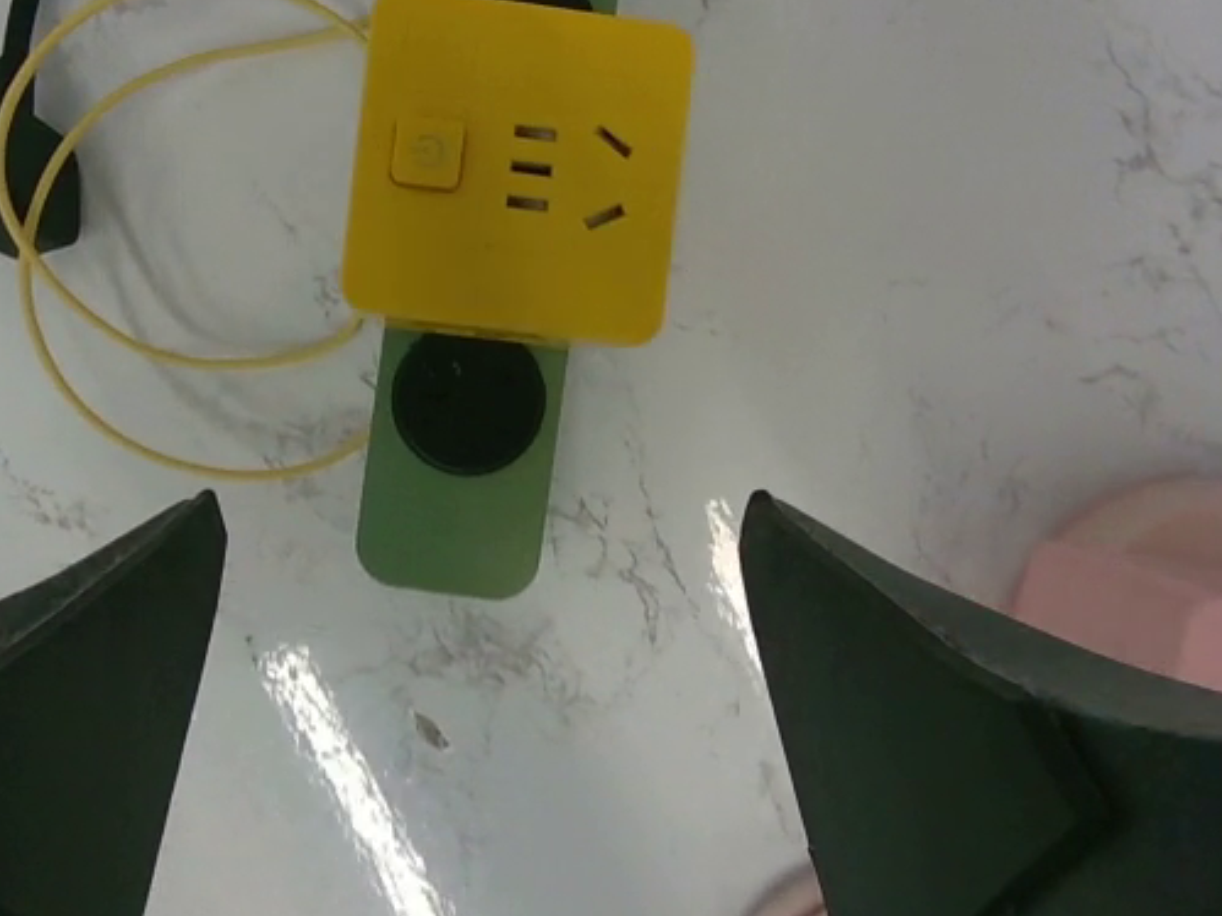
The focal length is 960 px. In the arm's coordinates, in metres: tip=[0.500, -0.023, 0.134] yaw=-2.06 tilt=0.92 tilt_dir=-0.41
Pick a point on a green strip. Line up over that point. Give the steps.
Green strip: at (442, 549)
Where the gripper would land: (518, 492)
Gap right in the picture: about -0.018 m
Gap up in the picture: about -0.014 m
Picture right, in the arm's axes = (cos(yaw), sin(yaw)) = (cos(-2.06), sin(-2.06)) = (-0.470, -0.883)
Picture up, in the arm's axes = (-sin(yaw), cos(yaw)) = (0.883, -0.470)
Move = gap right * picture right + gap up * picture up = -0.018 * (-0.470, -0.883) + (-0.014) * (0.883, -0.470) = (-0.004, 0.022) m
New position = tip + move = (0.500, -0.023) + (-0.004, 0.022) = (0.496, -0.001) m
Distance to move = sqrt((-0.004)^2 + 0.022^2) = 0.022 m
Already lined up (within 0.02 m)? 0.022 >= 0.02, so no
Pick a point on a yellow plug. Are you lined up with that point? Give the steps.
Yellow plug: at (520, 167)
Where the gripper would land: (518, 492)
Gap right in the picture: about 0.006 m
Gap up in the picture: about 0.061 m
Picture right, in the arm's axes = (cos(yaw), sin(yaw)) = (cos(-2.06), sin(-2.06)) = (-0.470, -0.883)
Picture up, in the arm's axes = (-sin(yaw), cos(yaw)) = (0.883, -0.470)
Move = gap right * picture right + gap up * picture up = 0.006 * (-0.470, -0.883) + 0.061 * (0.883, -0.470) = (0.051, -0.034) m
New position = tip + move = (0.500, -0.023) + (0.051, -0.034) = (0.551, -0.057) m
Distance to move = sqrt(0.051^2 + (-0.034)^2) = 0.061 m
Lined up (within 0.02 m)? 0.061 >= 0.02, so no
